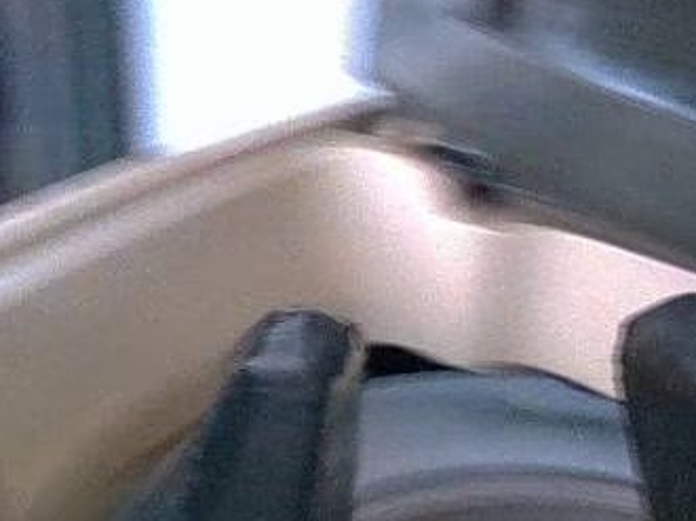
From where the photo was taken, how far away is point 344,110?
0.374 meters

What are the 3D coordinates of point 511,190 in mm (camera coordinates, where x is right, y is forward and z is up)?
(69, 357, 29)

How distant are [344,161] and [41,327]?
0.477 feet

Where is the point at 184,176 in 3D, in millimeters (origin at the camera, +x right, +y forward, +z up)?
(-60, 322, 31)

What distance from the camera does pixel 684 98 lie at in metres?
0.308

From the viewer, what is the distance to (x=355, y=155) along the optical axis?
0.362 m

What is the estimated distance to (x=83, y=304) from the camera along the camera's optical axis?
0.924 feet

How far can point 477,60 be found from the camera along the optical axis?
0.351 m

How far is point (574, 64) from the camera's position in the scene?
0.328 meters

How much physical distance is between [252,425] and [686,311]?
0.170 feet

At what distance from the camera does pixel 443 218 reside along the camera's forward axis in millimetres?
366

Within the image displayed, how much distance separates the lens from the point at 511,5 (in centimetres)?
33.6

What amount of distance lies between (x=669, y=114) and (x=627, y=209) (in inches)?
1.58

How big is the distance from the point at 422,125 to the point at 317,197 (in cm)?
5.7

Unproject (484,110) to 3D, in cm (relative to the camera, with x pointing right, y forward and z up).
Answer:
(5.7, 35.6, 6.3)

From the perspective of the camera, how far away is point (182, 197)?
12.39 inches

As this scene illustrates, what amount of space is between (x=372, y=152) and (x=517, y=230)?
7.0 cm
